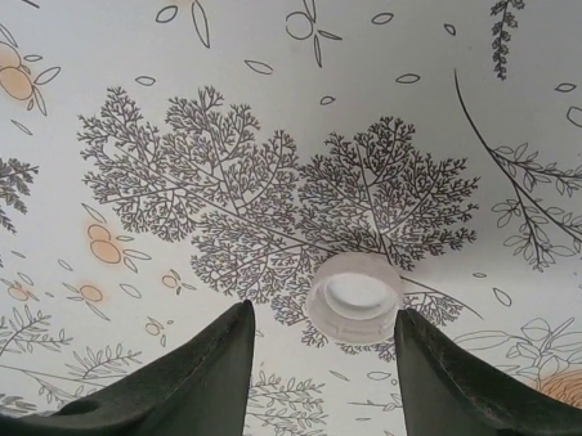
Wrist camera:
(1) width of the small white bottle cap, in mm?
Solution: 30
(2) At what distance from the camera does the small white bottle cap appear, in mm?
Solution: 163
